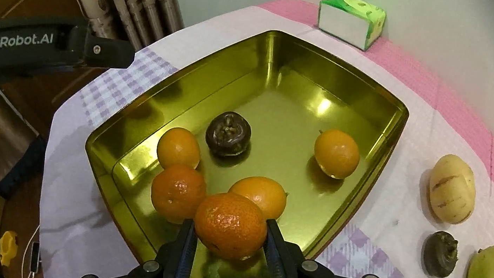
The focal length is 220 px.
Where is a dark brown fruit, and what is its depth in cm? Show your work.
Pixel: (228, 138)
Opposite edges: (205, 134), (251, 134)
Apparent span = 251 − 205 = 46 px
True span ≈ 3.6 cm
Depth = focal length × true span ÷ apparent span = 220 × 3.6 ÷ 46 = 17.2 cm
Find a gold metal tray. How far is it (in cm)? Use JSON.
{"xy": [353, 209], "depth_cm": 10.0}
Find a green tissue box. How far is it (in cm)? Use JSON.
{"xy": [353, 21], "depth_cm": 22.6}
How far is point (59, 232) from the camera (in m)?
0.154
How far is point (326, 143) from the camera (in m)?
0.142
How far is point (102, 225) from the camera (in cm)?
15.9
